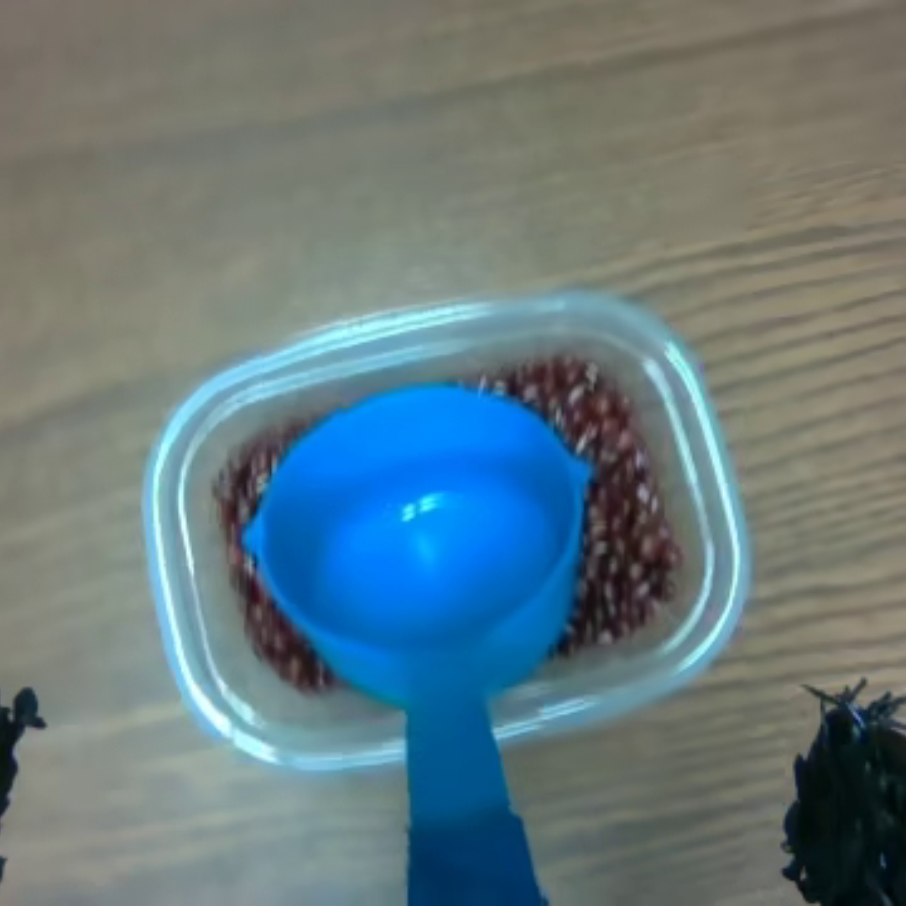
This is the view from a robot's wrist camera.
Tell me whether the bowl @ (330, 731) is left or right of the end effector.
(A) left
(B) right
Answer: A
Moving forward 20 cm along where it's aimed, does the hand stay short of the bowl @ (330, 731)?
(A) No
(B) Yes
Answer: A
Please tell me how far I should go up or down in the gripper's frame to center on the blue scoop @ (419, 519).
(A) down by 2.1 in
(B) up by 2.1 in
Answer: A
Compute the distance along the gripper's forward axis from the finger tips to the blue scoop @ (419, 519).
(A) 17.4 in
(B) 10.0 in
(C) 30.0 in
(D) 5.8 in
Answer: D
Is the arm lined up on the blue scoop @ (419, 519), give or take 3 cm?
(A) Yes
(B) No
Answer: B
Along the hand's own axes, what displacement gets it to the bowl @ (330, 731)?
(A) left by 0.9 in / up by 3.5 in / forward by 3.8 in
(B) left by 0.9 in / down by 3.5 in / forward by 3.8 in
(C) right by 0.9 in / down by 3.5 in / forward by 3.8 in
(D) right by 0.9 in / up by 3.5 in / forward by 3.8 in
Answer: B
